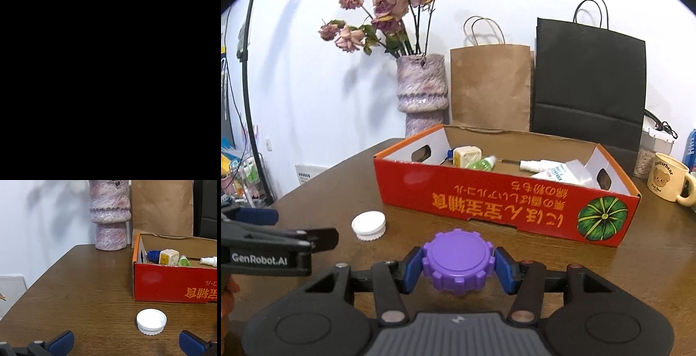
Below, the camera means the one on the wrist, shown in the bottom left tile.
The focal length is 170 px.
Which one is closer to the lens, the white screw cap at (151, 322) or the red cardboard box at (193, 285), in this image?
The white screw cap.
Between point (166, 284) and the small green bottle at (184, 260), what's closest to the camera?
Point (166, 284).
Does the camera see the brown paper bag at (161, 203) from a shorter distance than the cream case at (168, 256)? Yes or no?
No.
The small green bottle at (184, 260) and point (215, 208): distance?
0.234m.
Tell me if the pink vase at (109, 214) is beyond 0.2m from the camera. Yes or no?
Yes.
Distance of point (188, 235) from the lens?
0.495m.
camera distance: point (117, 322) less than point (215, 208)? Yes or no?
Yes.
